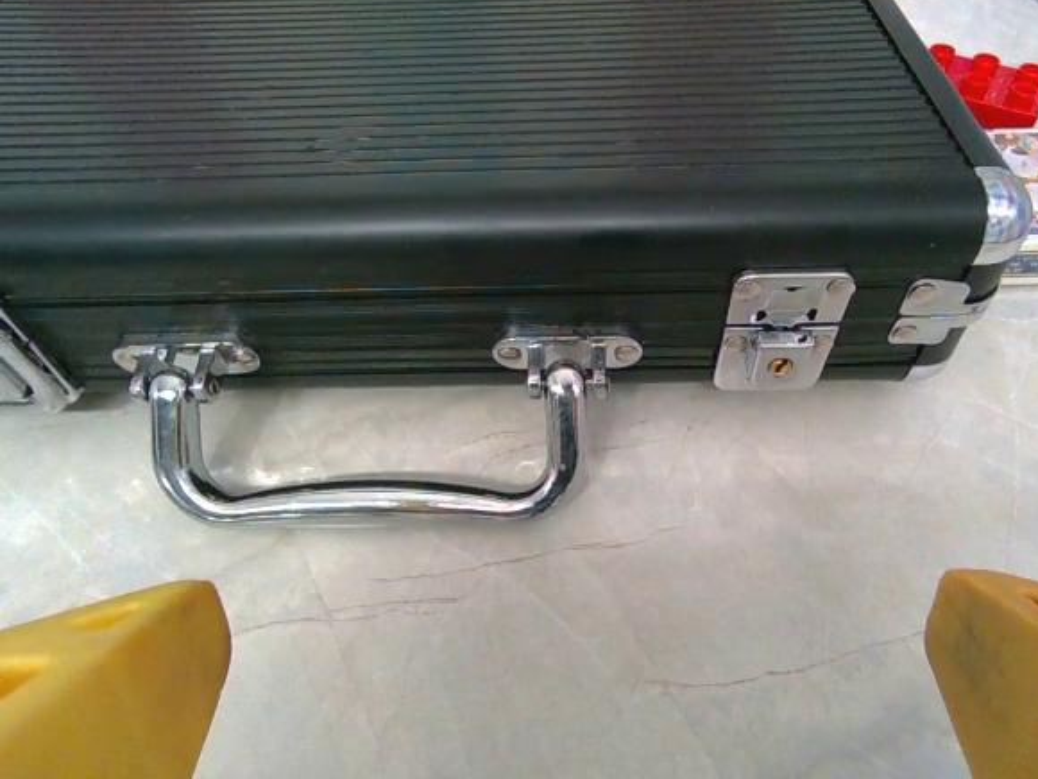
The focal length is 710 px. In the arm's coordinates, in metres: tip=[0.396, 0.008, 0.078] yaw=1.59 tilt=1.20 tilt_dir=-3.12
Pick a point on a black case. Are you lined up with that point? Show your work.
Black case: at (367, 147)
Spot straight below the gripper: (580, 745)
Offset right in the picture ~ -0.048 m
Offset up in the picture ~ 0.111 m
Picture right, in the arm's axes = (cos(yaw), sin(yaw)) = (cos(1.59), sin(1.59)) = (-0.019, 1.000)
Picture up, in the arm's axes = (-sin(yaw), cos(yaw)) = (-1.000, -0.019)
Move = offset right * picture right + offset up * picture up = -0.048 * (-0.019, 1.000) + 0.111 * (-1.000, -0.019) = (-0.110, -0.050) m
Target = tip + move = (0.396, 0.008) + (-0.110, -0.050) = (0.286, -0.042) m
Length of the move = sqrt((-0.110)**2 + (-0.050)**2) = 0.121 m
Lined up (within 0.02 m)? 0.121 >= 0.02, so no
